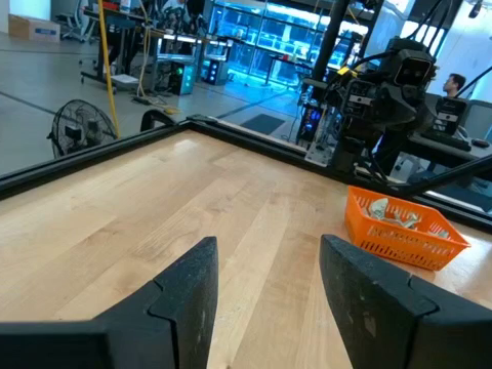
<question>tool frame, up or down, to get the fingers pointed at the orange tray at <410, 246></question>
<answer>Down</answer>
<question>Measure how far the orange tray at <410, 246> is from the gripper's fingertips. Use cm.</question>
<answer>Approximately 41.0 centimeters</answer>
